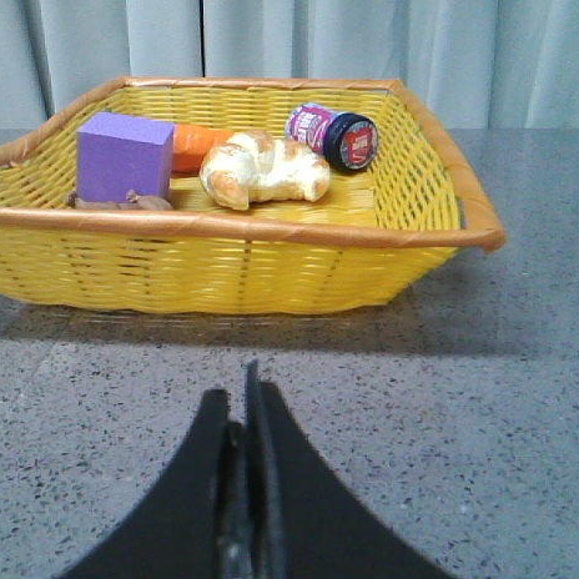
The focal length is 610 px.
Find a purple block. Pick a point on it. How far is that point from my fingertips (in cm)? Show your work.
Where the fingertips would meet: pixel (246, 433), depth ≈ 11.7 cm
Purple block: pixel (125, 155), depth ≈ 42.3 cm
Ahead = object depth − fingertip depth = 42.3 − 11.7 = 30.6 cm
Right of the fingertips ≈ -7.5 cm
Down from the fingertips ≈ -10.7 cm
Distance = √(ahead² + right² + down²) = √(30.6² + (-7.5)² + (-10.7)²) = 33.3 cm
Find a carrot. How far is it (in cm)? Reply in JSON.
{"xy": [194, 141], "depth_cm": 51.9}
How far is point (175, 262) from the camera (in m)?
0.281
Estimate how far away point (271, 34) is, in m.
0.710
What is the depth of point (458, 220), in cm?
29.8
